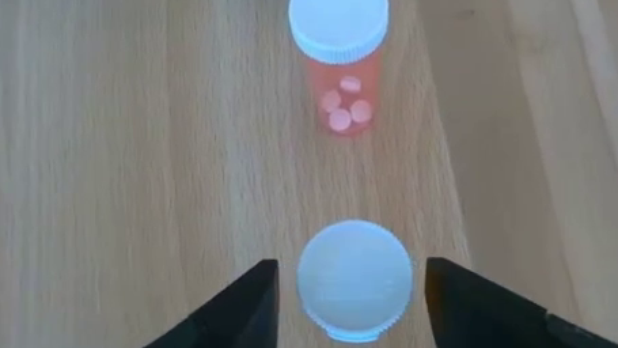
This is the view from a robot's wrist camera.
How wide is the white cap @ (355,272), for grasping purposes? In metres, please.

0.026 metres

